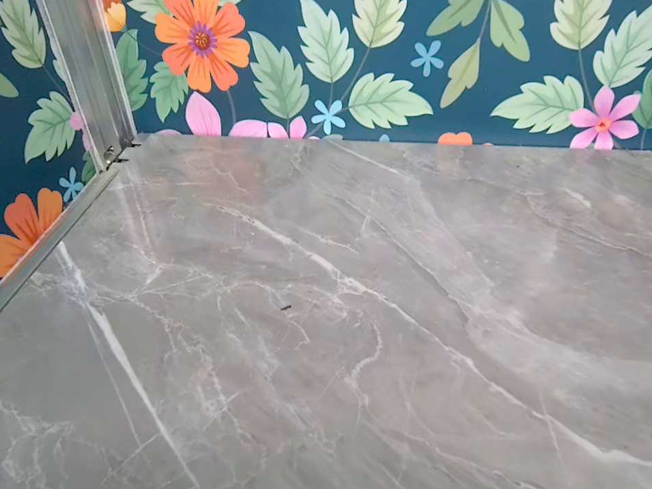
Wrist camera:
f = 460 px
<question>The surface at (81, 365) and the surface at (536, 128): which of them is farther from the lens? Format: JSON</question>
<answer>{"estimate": "surface at (536, 128)"}</answer>
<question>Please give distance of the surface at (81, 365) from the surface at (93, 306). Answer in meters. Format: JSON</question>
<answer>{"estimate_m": 0.042}</answer>
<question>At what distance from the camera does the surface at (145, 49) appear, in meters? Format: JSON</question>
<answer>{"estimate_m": 0.440}</answer>
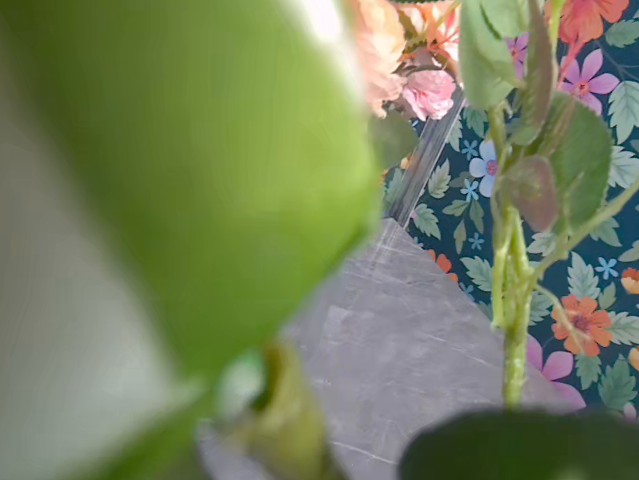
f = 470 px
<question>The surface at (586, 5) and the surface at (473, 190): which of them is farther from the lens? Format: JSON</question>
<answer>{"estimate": "surface at (473, 190)"}</answer>
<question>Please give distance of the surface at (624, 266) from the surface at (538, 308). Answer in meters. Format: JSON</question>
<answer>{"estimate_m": 0.148}</answer>
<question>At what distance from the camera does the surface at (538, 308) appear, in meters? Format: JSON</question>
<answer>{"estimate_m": 0.719}</answer>
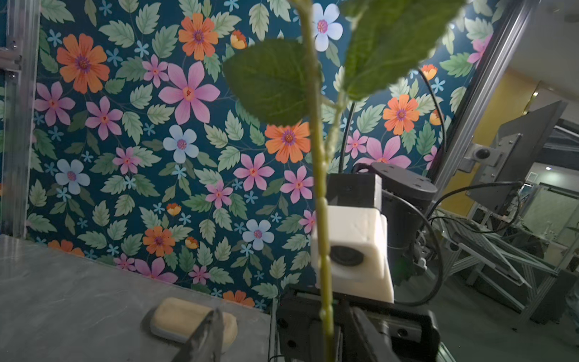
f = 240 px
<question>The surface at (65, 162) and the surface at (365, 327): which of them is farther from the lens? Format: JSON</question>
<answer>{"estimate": "surface at (65, 162)"}</answer>
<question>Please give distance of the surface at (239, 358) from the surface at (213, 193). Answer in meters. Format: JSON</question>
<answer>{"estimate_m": 0.366}</answer>
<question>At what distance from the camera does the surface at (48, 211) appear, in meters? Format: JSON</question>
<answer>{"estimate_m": 0.640}</answer>
